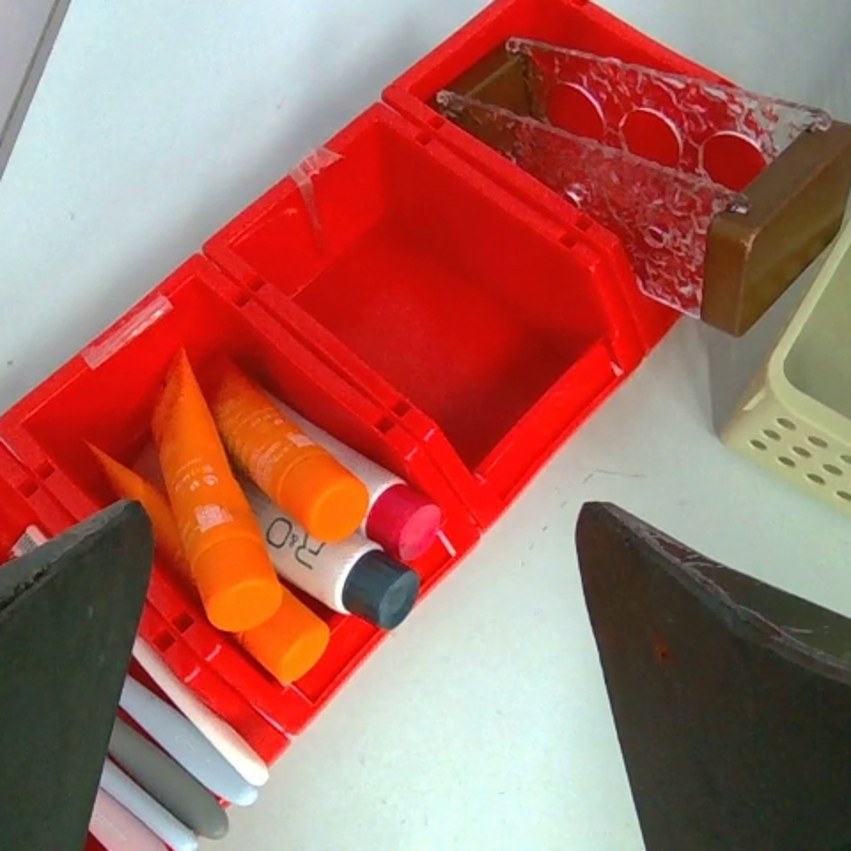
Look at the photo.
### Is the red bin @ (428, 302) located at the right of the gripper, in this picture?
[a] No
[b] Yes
b

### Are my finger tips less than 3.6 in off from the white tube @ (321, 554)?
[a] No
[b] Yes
a

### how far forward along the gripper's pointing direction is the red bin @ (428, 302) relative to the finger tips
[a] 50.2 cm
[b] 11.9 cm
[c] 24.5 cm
c

